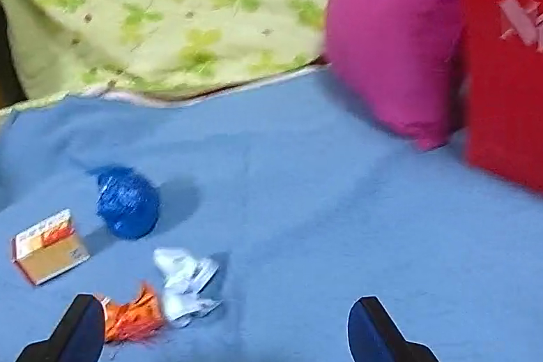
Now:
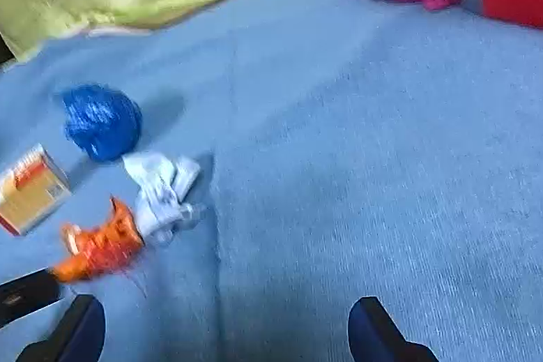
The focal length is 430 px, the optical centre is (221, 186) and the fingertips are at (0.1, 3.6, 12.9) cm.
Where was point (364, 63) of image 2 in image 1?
[361, 196]
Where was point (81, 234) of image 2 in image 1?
[113, 307]
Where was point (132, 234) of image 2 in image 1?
[157, 316]
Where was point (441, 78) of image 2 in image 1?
[426, 221]
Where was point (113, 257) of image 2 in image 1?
[140, 331]
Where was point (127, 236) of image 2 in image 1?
[153, 317]
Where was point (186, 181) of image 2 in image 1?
[205, 277]
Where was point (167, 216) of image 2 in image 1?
[189, 307]
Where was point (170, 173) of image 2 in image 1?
[192, 269]
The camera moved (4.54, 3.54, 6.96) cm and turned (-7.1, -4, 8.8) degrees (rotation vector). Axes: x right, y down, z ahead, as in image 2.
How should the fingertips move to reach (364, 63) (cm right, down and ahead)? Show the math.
Match in image 1: (361, 196)
Lens distortion: too large to triangulate
Depth by eye ≈ 32.2 cm
Right of the camera ≈ 11.5 cm
Down from the camera ≈ -9.9 cm
From the fingertips = (right, down, depth) - fingertips = (11.5, -9.9, 32.2) - (0.1, 3.6, 12.9) = (11.4, -13.5, 19.3) cm
Is that point where the fingertips would close? no
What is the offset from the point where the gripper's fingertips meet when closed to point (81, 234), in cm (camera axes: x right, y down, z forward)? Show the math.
Match in image 1: (113, 307)
Lens distortion: small
With the camera's turn undone = (113, 307) rotated by (7.1, 4, -8.8) degrees = (162, 262)
Shift in x = 162 - 81 = 81 px
Pixels from centre = 162 - 221 = -59 px
Depth = (focal length * move right - pixels from centre * move ahead) / shift = (430 * 4.54 - (-59) * 6.96) / 81 = (1952.2 - (-410.64)) / 81 = 2362.84 / 81 = 29.2 cm
Right of the camera ≈ -9.9 cm
Down from the camera ≈ 3.4 cm
From the fingertips = (right, down, depth) - fingertips = (-9.9, 3.4, 29.2) - (0.1, 3.6, 12.9) = (-10.0, -0.2, 16.3) cm
Is that point where the fingertips would close? no
